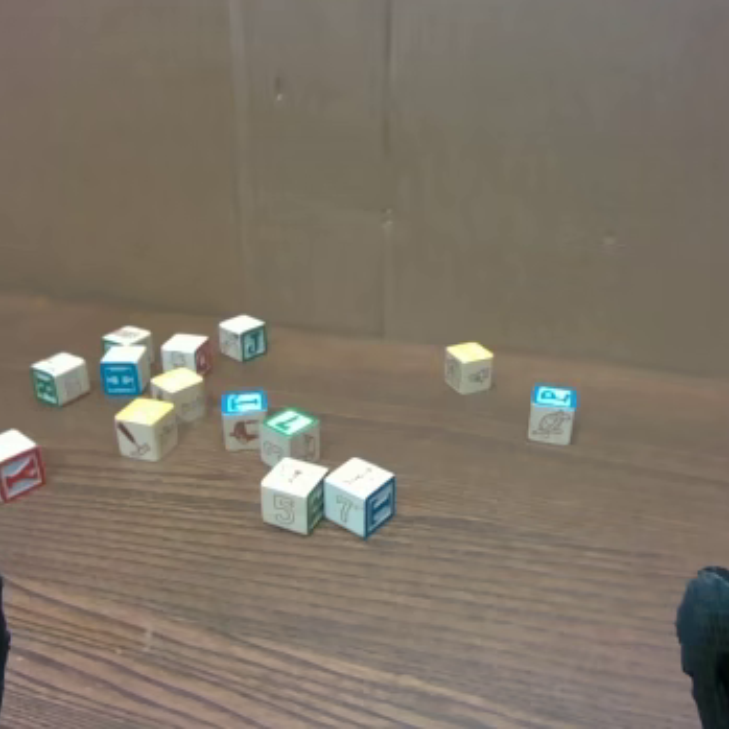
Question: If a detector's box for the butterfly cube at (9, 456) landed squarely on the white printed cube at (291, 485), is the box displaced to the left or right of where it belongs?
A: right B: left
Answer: A: right

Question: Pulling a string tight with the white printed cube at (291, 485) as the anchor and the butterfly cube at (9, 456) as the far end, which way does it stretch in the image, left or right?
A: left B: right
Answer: A: left

